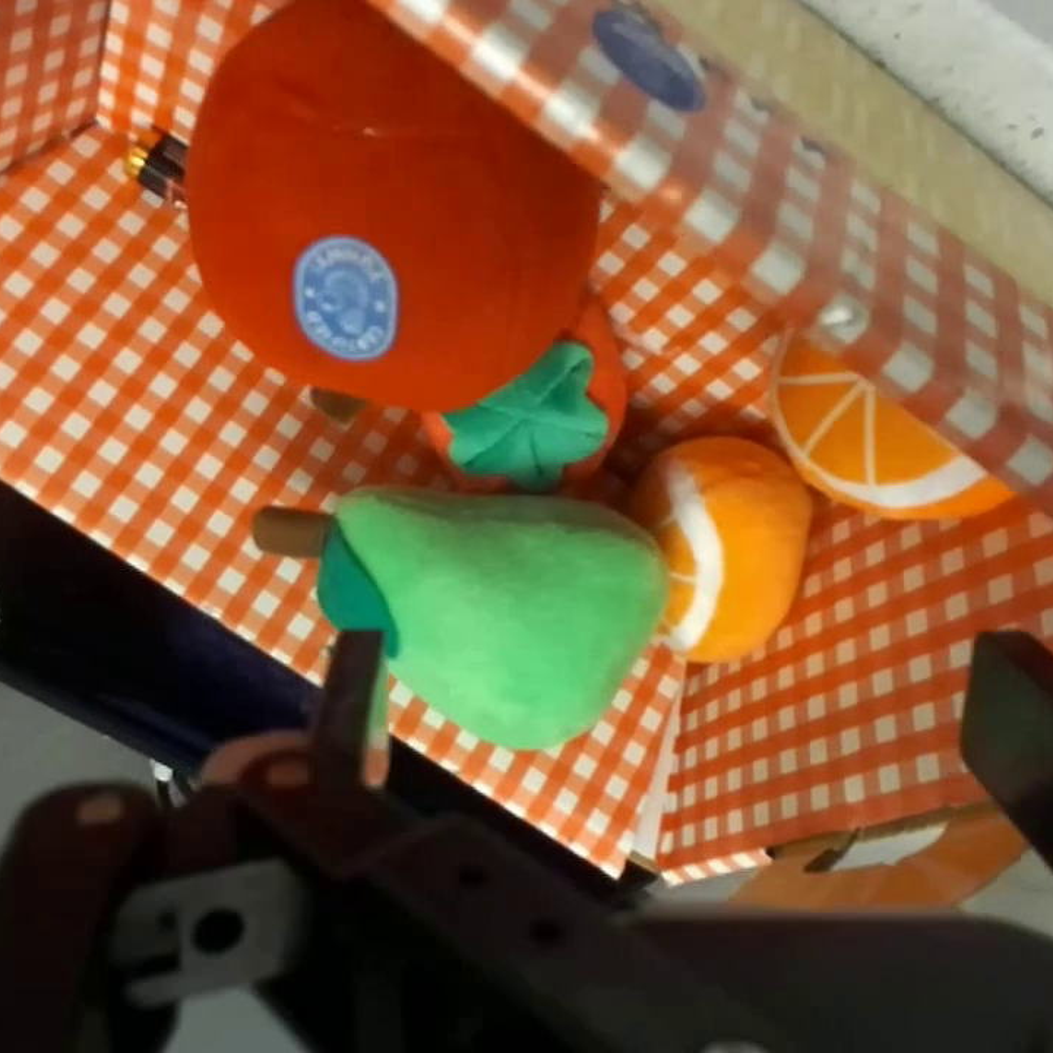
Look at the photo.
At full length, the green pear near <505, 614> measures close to 85 millimetres.
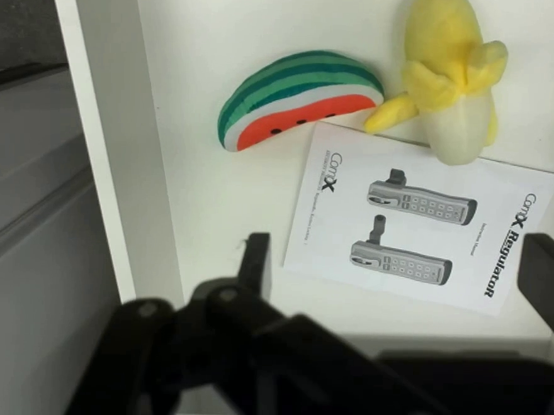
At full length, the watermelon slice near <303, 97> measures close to 121 millimetres.
